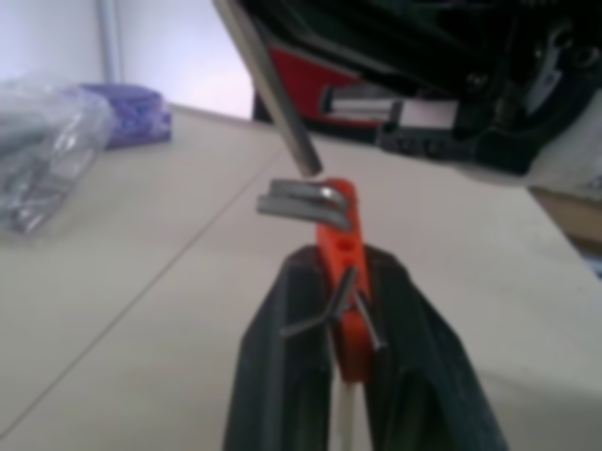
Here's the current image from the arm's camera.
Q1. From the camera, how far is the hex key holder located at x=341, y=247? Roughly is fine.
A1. 83 mm

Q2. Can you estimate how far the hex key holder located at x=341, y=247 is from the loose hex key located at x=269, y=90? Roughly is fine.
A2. 38 mm

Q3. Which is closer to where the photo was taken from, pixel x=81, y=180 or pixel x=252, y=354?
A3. Pixel x=252, y=354

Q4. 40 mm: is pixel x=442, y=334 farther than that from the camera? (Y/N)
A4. Y

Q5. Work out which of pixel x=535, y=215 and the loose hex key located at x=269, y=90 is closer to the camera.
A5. The loose hex key located at x=269, y=90

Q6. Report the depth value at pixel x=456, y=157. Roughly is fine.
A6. 94 mm

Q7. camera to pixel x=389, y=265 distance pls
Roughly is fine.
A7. 80 mm

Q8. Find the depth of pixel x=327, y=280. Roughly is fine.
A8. 80 mm

